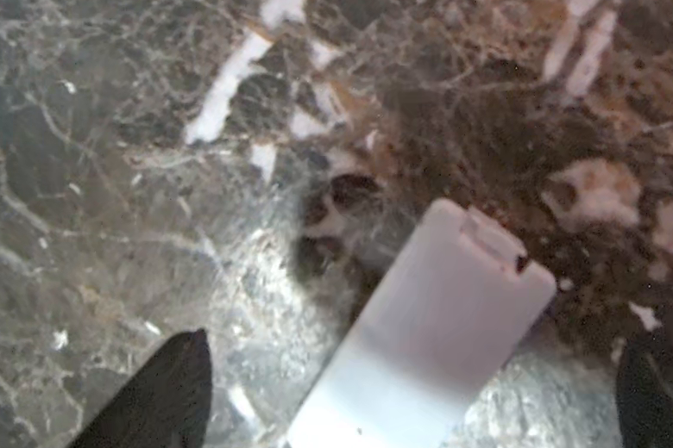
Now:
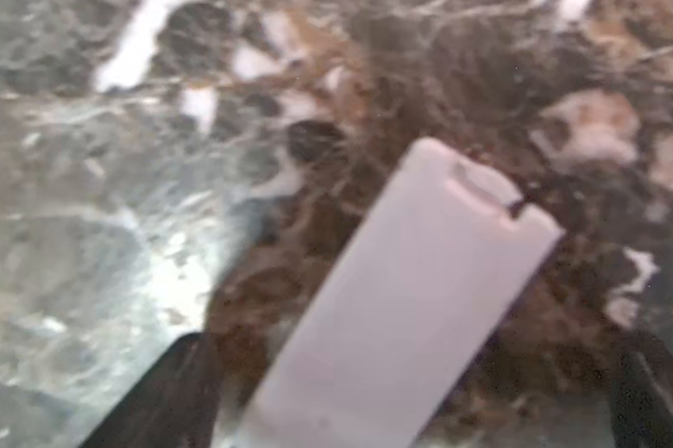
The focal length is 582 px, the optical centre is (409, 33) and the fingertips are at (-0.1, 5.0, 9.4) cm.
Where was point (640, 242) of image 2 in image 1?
[643, 298]
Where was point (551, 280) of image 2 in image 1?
[561, 327]
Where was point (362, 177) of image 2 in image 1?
[394, 224]
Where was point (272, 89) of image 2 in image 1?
[320, 146]
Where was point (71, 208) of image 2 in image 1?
[165, 235]
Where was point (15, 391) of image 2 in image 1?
[122, 378]
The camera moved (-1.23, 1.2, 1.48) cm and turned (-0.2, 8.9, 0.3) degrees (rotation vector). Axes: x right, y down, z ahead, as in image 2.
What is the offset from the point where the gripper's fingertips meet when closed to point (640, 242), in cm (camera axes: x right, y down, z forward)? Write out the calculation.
Same point in image 1: (643, 298)
Lens distortion: small
Without the rotation = (643, 298) rotated by (0.2, -8.9, -0.3) degrees = (544, 282)
Parallax in x = 544 - 640 = -96 px
Pixels from centre = 544 - 409 = 135 px
Depth = (focal length * move right - pixels from centre * move ahead) / parallax = (582 * (-1.23) - 135 * 1.48) / (-96) = (-715.86 - 199.8) / (-96) = -915.66 / (-96) = 9.5 cm
Right of the camera: about 3.8 cm
Down from the camera: about 3.2 cm
From the fingertips = (right, down, depth) - fingertips = (3.8, 3.2, 9.5) - (-0.1, 5.0, 9.4) = (3.9, -1.8, 0.1) cm
Between the fingers? maybe
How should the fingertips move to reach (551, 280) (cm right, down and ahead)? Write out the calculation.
Same point in image 1: (561, 327)
Lens distortion: small
Without the rotation = (561, 327) rotated by (0.2, -8.9, -0.3) degrees = (469, 316)
Parallax in x = 469 - 551 = -82 px
Pixels from centre = 469 - 409 = 60 px
Depth = (focal length * move right - pixels from centre * move ahead) / parallax = (582 * (-1.23) - 60 * 1.48) / (-82) = (-715.86 - 88.8) / (-82) = -804.66 / (-82) = 9.8 cm
Right of the camera: about 2.4 cm
Down from the camera: about 3.9 cm
From the fingertips = (right, down, depth) - fingertips = (2.4, 3.9, 9.8) - (-0.1, 5.0, 9.4) = (2.5, -1.1, 0.4) cm
Between the fingers? maybe
